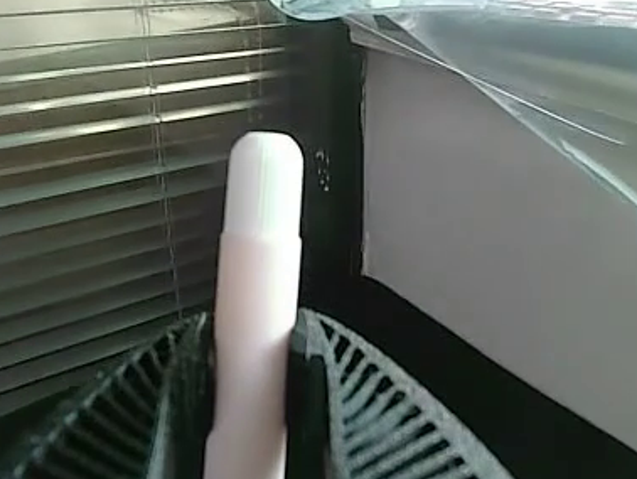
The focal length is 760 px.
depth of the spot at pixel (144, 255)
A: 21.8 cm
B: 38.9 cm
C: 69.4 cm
C

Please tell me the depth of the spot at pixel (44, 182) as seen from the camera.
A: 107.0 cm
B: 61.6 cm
B

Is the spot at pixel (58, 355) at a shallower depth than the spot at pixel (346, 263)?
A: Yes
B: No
A

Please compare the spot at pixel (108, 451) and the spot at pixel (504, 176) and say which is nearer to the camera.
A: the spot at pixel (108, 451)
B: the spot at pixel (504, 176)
A

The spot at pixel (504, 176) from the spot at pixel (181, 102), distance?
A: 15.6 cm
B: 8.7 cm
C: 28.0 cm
C

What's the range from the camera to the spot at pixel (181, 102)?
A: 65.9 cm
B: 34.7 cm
A

